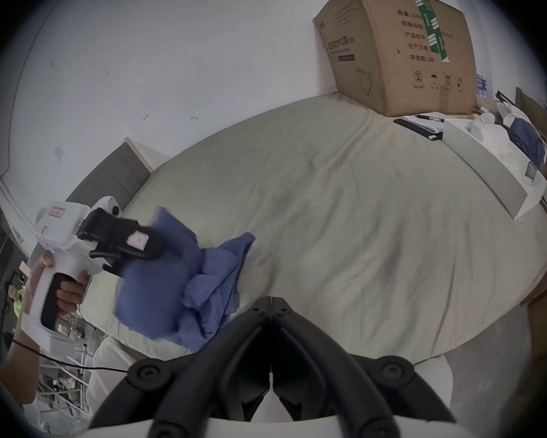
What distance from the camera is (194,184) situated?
0.564m

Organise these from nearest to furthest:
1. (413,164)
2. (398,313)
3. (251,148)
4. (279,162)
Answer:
1. (398,313)
2. (413,164)
3. (279,162)
4. (251,148)

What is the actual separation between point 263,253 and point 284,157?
0.941ft

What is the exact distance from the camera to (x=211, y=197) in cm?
45.1

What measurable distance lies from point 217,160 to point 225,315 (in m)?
0.575

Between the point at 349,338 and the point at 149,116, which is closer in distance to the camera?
the point at 349,338

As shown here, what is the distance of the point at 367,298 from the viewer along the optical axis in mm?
174

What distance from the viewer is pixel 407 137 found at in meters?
0.341

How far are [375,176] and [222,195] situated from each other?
34.9cm

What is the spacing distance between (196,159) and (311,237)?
0.748 m

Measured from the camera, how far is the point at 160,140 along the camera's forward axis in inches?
42.50

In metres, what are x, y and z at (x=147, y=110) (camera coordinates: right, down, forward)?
(-0.885, -0.782, 0.894)

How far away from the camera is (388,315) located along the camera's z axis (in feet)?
0.492

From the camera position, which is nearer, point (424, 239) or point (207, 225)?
point (424, 239)

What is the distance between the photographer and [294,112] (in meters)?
0.740

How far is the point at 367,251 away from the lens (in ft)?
0.695

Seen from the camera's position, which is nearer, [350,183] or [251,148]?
[350,183]

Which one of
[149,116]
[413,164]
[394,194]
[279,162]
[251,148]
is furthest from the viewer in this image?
[149,116]

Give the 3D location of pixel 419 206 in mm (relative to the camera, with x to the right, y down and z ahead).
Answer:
(233, -22, 220)

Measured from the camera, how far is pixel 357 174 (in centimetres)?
31.6

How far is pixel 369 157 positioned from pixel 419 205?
16.3 centimetres

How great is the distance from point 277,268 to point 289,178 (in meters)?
0.207

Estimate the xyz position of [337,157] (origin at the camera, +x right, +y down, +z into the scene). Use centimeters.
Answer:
(14.5, -14.0, 37.1)
